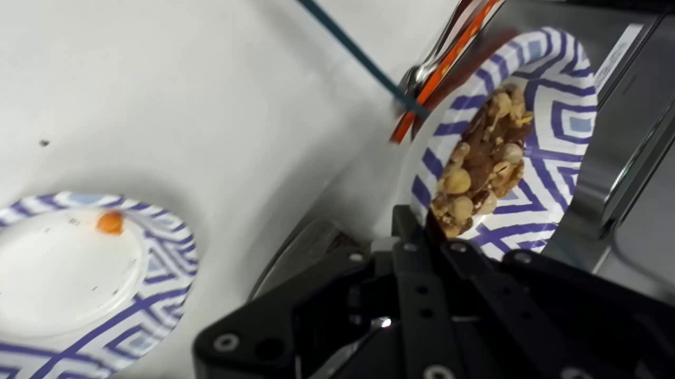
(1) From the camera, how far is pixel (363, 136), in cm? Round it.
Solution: It's roughly 41 cm from the lens.
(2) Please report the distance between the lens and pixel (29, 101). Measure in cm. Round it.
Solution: About 21 cm from the camera.
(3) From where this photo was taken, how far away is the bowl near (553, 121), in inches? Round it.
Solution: That's 8 in.
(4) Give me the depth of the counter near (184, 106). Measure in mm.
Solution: The counter near (184, 106) sits about 272 mm away.
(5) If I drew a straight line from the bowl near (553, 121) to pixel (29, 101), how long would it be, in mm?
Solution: About 287 mm apart.
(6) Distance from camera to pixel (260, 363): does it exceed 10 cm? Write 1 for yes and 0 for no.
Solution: 0
